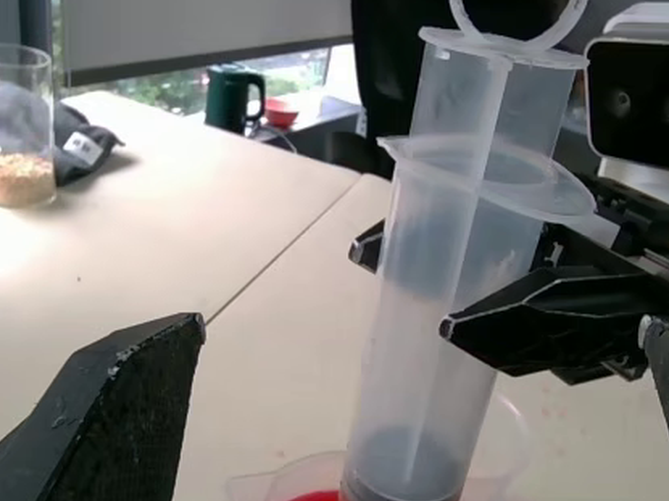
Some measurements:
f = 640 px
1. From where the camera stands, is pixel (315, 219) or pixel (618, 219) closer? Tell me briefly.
That would be pixel (618, 219).
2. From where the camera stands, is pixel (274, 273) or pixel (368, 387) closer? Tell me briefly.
That would be pixel (368, 387).
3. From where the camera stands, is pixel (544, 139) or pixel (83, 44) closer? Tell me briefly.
That would be pixel (544, 139).
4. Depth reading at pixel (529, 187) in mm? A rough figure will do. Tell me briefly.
Roughly 143 millimetres from the viewpoint.
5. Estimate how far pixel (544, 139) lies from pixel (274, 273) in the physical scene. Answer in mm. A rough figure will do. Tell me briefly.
It's about 399 millimetres.
